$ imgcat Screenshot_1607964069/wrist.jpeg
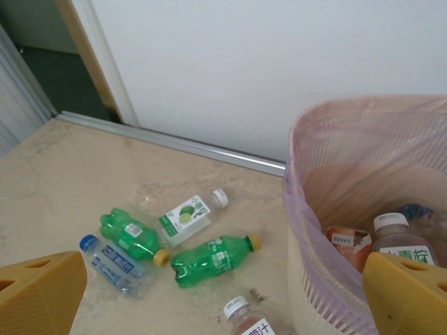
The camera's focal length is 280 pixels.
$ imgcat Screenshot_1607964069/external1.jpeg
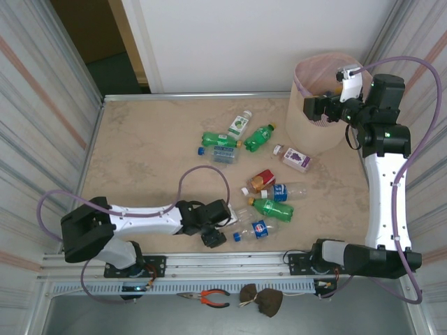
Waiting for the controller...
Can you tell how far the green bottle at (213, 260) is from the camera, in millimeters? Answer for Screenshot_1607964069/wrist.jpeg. 458 millimeters.
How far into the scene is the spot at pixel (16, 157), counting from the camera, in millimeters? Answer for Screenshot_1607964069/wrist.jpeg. 771 millimeters.
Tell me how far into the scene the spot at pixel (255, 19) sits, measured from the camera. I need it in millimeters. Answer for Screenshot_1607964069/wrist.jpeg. 510 millimeters.
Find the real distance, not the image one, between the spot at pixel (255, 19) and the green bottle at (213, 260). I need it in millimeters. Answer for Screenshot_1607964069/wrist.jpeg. 440 millimeters.
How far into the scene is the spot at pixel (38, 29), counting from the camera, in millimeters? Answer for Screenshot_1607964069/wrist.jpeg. 3050 millimeters.
